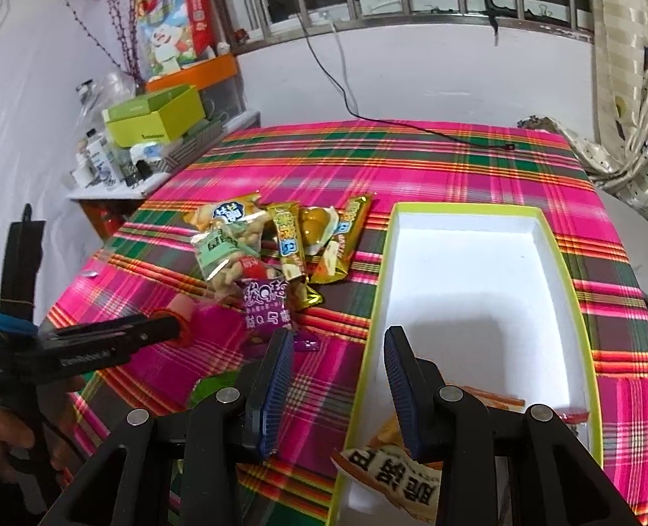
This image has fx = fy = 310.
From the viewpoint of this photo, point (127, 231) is 47 centimeters away.
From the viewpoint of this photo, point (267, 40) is 73 centimeters away.
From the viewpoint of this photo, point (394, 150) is 46 centimeters away.
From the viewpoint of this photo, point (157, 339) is 21 centimeters away.
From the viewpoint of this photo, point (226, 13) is 71 centimeters away.
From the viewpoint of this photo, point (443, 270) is 26 centimeters away.
